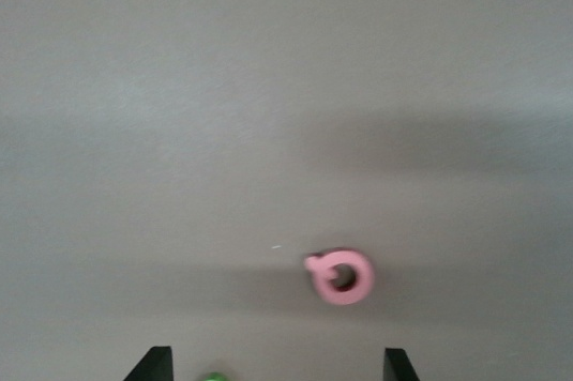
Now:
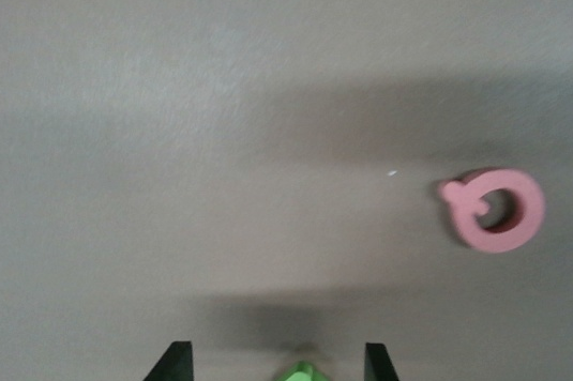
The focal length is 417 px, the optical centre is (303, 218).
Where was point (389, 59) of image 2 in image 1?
[273, 174]
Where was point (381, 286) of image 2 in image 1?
[269, 322]
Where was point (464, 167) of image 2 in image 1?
[321, 246]
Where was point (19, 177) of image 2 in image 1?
[21, 232]
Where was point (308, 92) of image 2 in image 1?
[221, 191]
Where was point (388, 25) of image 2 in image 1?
[272, 153]
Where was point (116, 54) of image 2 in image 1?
[94, 157]
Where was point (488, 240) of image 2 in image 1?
[336, 296]
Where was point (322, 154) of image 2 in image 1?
[229, 231]
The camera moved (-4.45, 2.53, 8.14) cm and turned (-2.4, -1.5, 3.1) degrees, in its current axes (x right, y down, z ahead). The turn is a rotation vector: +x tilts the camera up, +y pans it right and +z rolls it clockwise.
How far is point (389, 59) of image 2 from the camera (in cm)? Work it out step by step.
In image 1: (273, 174)
Lens distortion: small
Corrected for the turn = (273, 174) rotated by (2.4, 1.5, -3.1) degrees = (281, 158)
Shift in x = 281 - 389 = -108 px
Pixels from centre = 281 - 303 = -22 px
Depth = (focal length * move right - pixels from centre * move ahead) / shift = (417 * (-4.45) - (-22) * 8.14) / (-108) = (-1855.65 - (-179.08)) / (-108) = -1676.57 / (-108) = 15.5 cm
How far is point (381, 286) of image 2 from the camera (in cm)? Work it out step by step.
In image 1: (269, 322)
Lens distortion: small
Corrected for the turn = (269, 322) rotated by (2.4, 1.5, -3.1) degrees = (285, 305)
Shift in x = 285 - 381 = -96 px
Pixels from centre = 285 - 303 = -18 px
Depth = (focal length * move right - pixels from centre * move ahead) / shift = (417 * (-4.45) - (-18) * 8.14) / (-96) = (-1855.65 - (-146.52)) / (-96) = -1709.13 / (-96) = 17.8 cm
